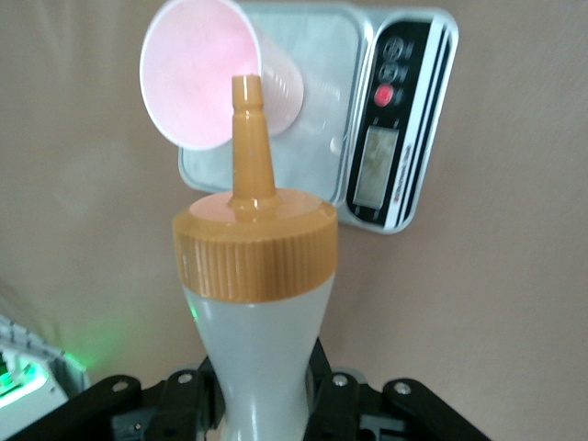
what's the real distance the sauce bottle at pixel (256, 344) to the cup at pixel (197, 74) 17.3 cm
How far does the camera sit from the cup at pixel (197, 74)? 21.1 cm
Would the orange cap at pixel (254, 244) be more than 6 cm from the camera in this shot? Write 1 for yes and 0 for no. 1
